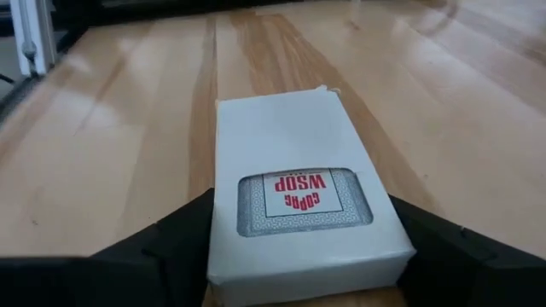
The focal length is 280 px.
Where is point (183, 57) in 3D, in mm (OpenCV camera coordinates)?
(-77, -84, 239)

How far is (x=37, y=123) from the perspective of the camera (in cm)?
18.1

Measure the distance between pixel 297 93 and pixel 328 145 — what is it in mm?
41

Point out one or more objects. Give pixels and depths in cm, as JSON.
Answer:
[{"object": "white playing-card box", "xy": [293, 162], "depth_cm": 10.0}]

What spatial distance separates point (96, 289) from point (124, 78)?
0.702ft

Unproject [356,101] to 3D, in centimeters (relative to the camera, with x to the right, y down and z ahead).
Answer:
(5.2, -3.4, 17.2)

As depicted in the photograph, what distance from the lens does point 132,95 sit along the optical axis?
0.648 feet

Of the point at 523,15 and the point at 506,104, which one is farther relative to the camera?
the point at 523,15

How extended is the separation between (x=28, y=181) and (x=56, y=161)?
1.5 centimetres

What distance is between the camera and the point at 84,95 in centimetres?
20.4

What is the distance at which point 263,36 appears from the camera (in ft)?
0.851

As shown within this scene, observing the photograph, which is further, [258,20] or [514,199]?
[258,20]

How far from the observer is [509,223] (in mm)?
105

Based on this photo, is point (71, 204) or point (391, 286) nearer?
point (391, 286)

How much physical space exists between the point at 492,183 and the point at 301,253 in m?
0.099

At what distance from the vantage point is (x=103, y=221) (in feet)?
0.394

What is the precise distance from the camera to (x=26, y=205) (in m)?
0.130

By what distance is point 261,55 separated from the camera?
22.9cm
